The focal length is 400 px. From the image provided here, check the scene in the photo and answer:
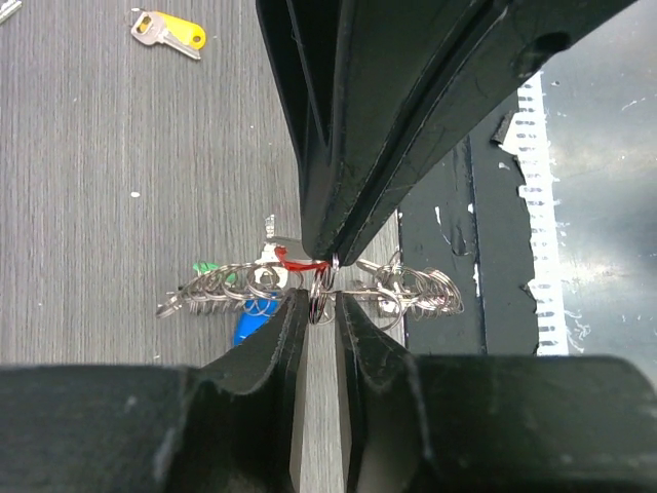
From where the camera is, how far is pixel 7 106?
0.918 ft

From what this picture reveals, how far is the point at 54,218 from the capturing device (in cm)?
27.5

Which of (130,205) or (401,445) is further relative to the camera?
(130,205)

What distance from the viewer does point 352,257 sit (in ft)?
0.412

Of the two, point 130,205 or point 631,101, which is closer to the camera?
point 130,205

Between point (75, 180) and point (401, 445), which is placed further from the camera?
point (75, 180)

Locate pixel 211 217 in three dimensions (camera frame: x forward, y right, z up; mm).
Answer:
(287, -84, 22)

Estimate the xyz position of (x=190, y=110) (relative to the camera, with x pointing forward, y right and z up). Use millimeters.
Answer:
(294, -102, 101)

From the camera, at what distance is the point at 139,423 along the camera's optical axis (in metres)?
0.031

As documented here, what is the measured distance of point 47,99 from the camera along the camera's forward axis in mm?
283

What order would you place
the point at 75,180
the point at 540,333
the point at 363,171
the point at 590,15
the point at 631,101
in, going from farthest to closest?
the point at 631,101
the point at 540,333
the point at 75,180
the point at 363,171
the point at 590,15

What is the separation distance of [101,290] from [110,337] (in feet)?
0.107

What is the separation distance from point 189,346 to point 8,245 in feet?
0.458

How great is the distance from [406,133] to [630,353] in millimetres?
332

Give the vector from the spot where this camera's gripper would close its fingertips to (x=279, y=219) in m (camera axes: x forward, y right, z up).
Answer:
(0.143, -0.033, 0.039)

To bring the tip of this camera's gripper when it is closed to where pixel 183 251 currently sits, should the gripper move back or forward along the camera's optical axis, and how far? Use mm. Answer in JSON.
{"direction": "forward", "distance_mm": 133}

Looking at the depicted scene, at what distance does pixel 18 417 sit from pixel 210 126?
0.949 ft

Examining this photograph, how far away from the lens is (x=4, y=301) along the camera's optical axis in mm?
266

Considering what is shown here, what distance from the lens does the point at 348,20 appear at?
0.060 metres

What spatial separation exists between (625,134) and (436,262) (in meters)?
0.199

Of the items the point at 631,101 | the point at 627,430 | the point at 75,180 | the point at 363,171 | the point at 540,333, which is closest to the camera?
the point at 627,430

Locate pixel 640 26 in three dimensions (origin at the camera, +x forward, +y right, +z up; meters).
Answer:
(0.345, 0.268, 0.192)

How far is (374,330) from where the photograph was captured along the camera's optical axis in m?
0.102

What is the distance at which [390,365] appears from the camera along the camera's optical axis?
0.263 feet

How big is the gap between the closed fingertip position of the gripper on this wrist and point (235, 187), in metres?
0.168

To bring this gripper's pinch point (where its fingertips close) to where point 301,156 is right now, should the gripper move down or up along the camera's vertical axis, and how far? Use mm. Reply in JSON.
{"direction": "up", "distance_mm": 46}

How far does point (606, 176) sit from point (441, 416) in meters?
0.372
